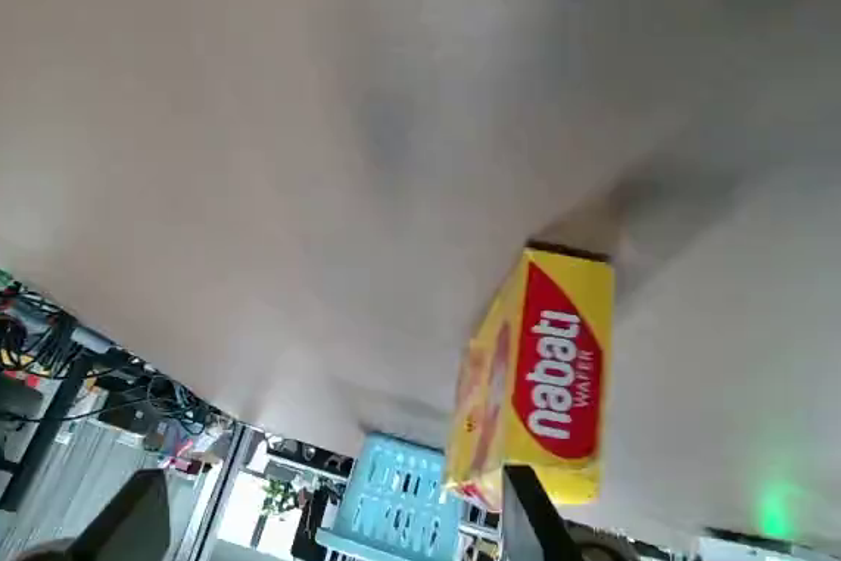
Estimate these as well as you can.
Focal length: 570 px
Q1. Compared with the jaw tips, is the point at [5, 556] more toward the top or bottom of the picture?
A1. The point at [5, 556] is nearer the bottom of the picture than the jaw tips.

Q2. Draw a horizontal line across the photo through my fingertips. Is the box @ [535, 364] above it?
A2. Yes.

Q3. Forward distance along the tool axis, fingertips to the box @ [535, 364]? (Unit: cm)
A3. About 5.8 cm, forward only.

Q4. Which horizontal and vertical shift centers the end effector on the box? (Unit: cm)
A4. Jog 6.9 cm right and 1.3 cm up.

